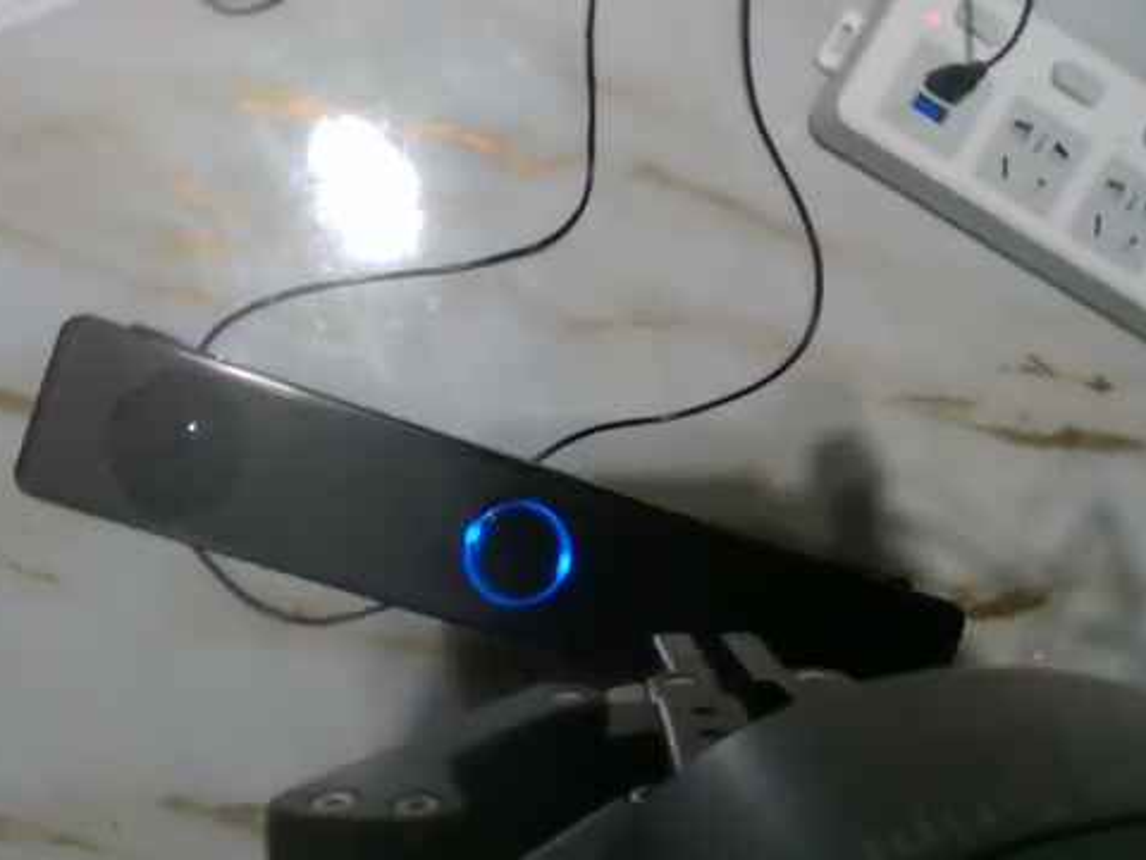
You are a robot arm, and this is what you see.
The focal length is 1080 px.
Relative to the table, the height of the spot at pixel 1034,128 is 3 cm.
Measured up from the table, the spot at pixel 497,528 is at 6 cm.
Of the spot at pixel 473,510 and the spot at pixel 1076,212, the spot at pixel 1076,212 is lower.
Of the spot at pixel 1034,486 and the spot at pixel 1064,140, the spot at pixel 1064,140 is higher.
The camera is 41 cm above the table.
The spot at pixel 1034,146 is 3 cm above the table.
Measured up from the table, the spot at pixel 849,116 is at 3 cm.
